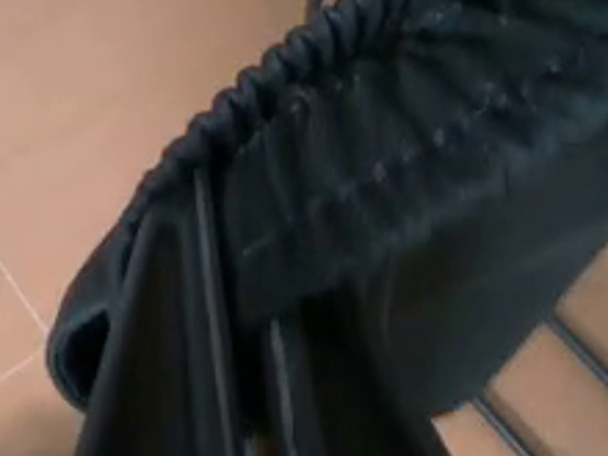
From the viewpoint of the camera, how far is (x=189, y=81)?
4.926 ft

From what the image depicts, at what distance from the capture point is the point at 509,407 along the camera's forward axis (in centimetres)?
131.4

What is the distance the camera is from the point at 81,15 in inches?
60.88

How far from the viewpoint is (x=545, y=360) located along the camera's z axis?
1.344 m

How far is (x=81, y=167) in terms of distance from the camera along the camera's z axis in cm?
141.6

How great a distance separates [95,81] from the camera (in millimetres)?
1486
